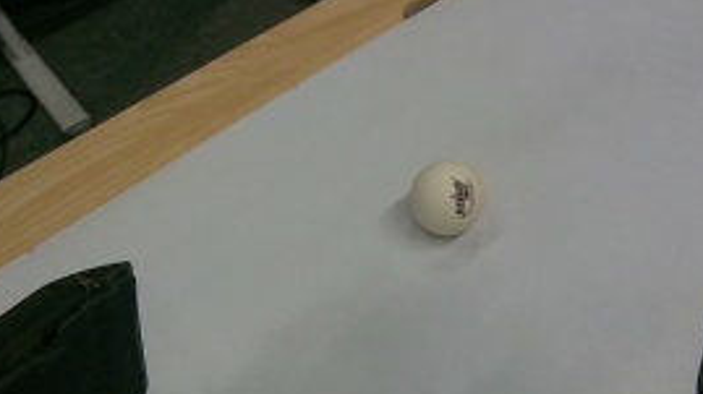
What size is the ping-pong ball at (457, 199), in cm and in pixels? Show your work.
Real size ≈ 3.9 cm
Edges: (408, 199), (484, 199)
Apparent size = 484 - 408 = 76 px
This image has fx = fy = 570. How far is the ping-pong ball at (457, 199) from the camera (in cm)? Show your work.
Distance = focal length × real size / apparent size = 570 × 3.9 / 76 = 29.2 cm
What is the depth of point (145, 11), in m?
1.62
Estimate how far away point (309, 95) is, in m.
0.39
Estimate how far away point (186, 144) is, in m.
0.41
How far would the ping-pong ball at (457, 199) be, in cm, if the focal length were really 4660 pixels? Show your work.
Distance = focal length × real size / apparent size = 4660 × 3.9 / 76 = 239.1 cm
